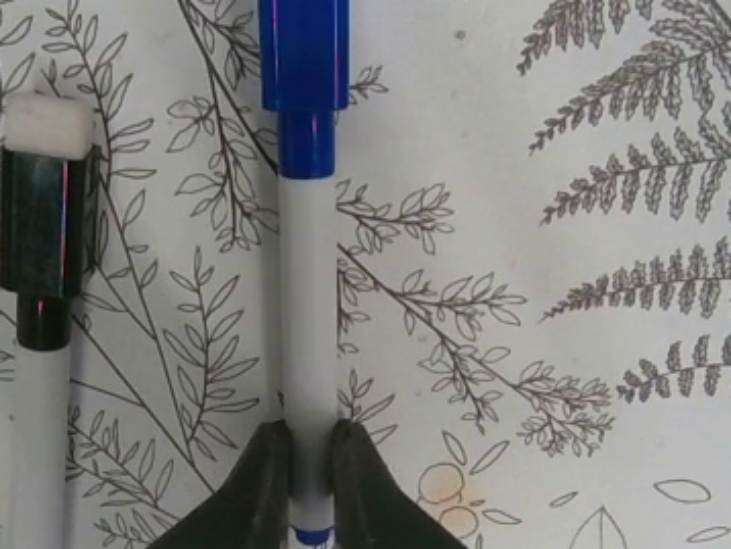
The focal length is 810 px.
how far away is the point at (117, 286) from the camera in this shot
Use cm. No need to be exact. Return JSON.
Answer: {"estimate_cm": 14}
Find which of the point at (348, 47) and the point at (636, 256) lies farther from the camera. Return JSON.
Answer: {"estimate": "point at (636, 256)"}
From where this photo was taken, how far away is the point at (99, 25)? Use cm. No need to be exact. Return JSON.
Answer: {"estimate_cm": 12}
